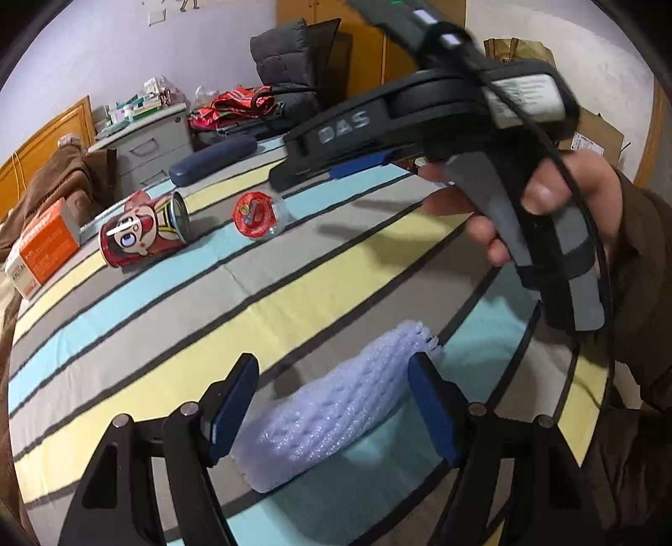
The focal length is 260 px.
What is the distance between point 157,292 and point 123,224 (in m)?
0.070

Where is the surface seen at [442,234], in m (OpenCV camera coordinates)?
(0.100, -0.050, 0.217)

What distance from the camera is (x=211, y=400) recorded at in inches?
3.03

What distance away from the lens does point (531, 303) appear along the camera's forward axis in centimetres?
16.5

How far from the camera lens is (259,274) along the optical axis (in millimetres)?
185

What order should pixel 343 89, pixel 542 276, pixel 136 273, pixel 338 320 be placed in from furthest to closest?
1. pixel 343 89
2. pixel 136 273
3. pixel 338 320
4. pixel 542 276

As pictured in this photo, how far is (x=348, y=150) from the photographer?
90mm

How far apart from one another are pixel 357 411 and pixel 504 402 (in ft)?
0.303

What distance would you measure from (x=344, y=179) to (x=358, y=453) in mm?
275

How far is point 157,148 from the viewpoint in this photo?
0.660 m

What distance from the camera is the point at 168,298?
6.64 inches

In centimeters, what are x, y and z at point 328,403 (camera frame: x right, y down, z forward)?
(-0.2, 5.1, 10.7)

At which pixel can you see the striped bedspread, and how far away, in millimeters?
(293,294), 172 millimeters

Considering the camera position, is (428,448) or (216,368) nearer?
(428,448)

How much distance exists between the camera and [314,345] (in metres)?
0.148

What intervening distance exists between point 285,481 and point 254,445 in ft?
0.075

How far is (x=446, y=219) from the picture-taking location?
234mm

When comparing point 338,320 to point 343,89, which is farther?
point 343,89
